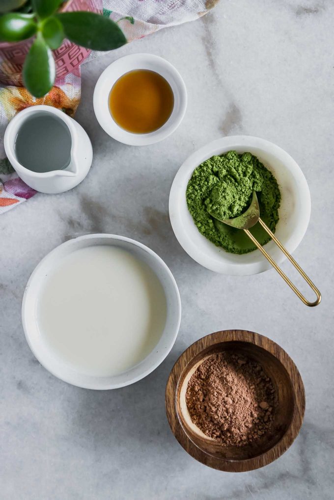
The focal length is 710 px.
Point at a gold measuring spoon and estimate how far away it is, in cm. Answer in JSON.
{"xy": [250, 223], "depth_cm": 57.9}
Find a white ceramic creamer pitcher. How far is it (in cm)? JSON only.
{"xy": [52, 175], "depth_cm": 55.1}
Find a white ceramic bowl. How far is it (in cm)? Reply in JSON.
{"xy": [62, 366], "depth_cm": 57.7}
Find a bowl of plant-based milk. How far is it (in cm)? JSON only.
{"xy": [101, 312], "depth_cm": 58.2}
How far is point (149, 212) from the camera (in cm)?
61.7
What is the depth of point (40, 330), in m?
0.58
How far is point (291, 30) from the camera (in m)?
0.62
